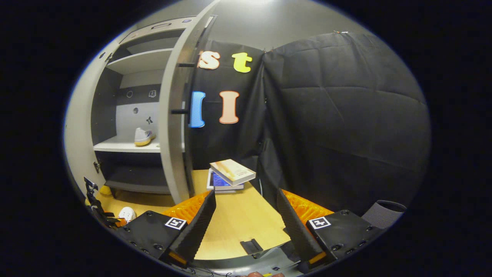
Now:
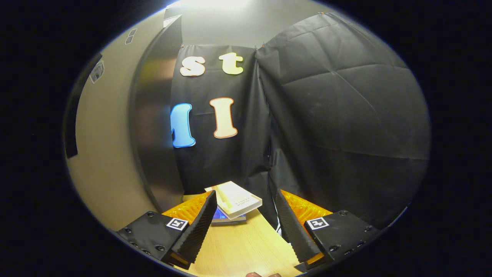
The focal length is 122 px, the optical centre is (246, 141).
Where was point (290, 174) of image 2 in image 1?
[276, 159]
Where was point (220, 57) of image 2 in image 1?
[233, 56]
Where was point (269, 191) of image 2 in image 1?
[257, 171]
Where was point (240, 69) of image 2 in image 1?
[248, 68]
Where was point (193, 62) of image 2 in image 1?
[210, 57]
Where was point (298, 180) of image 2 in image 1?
[282, 166]
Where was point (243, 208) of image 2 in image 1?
[243, 177]
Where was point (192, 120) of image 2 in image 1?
[204, 106]
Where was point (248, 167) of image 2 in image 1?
[243, 150]
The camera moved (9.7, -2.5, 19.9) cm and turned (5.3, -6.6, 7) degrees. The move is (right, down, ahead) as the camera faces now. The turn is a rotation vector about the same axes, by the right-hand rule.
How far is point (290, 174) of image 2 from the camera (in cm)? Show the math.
Same point in image 1: (276, 159)
Lens distortion: too large to triangulate
Estimated depth ~ 78.1 cm
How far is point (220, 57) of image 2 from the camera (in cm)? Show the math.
Same point in image 1: (233, 56)
Lens distortion: too large to triangulate
Estimated depth ~ 77.0 cm
